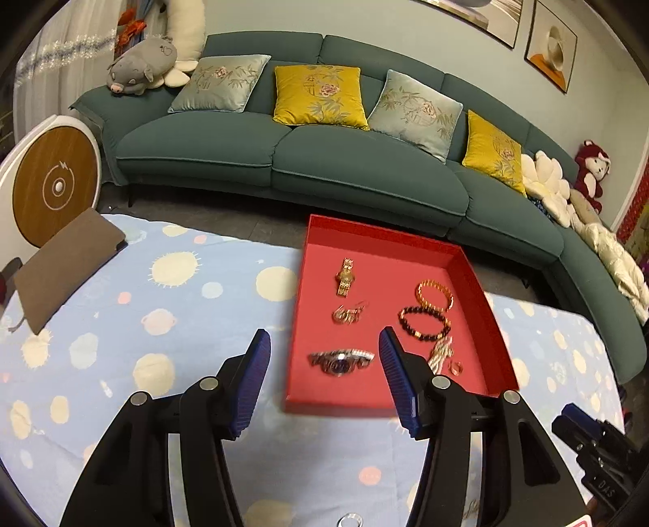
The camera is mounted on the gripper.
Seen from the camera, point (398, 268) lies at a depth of 0.354 m.
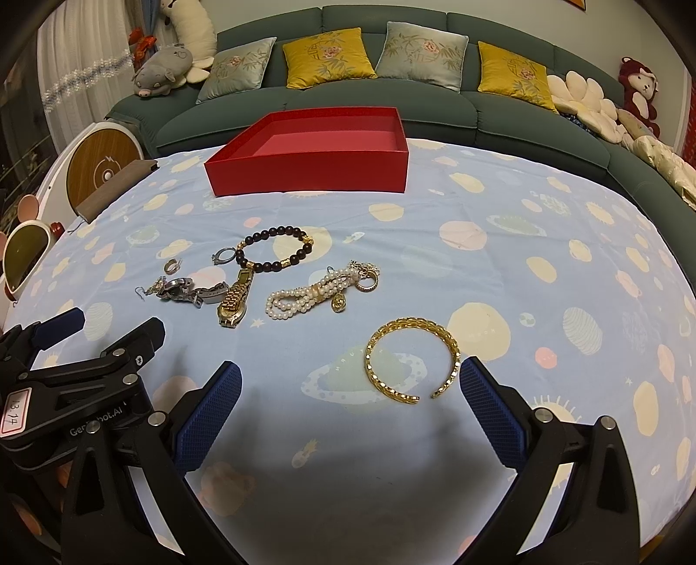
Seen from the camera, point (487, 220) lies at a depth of 0.244 m.
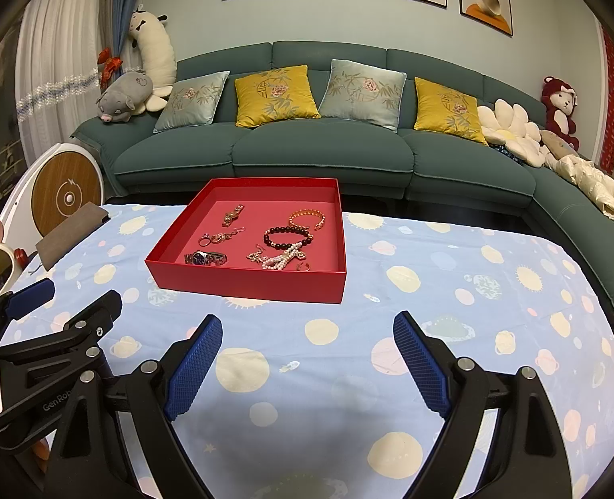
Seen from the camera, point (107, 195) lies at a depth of 1.015 m.
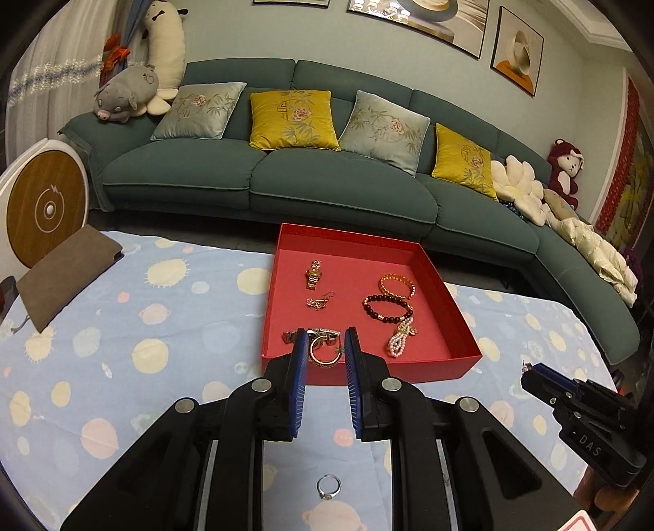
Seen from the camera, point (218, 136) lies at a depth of 0.959 m.
